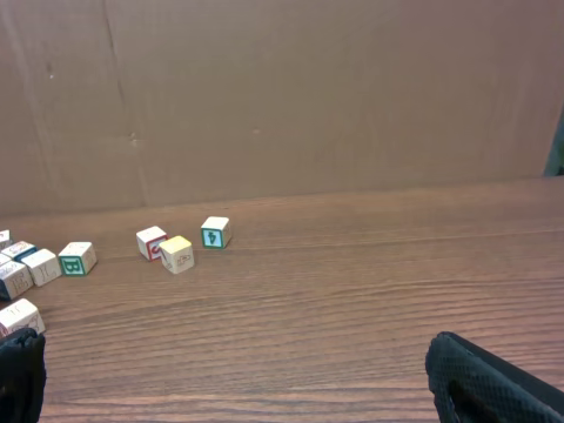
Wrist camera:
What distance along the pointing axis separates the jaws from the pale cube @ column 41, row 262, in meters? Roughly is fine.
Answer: 0.31m
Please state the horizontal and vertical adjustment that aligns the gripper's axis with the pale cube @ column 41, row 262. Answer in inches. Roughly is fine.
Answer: 10in left and 7in down
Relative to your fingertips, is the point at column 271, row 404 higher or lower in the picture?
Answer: lower
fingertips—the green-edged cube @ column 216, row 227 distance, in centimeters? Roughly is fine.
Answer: 40cm
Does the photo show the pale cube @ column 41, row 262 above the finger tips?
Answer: yes
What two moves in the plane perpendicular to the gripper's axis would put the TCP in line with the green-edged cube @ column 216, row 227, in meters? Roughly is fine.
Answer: 0.04m left and 0.15m down
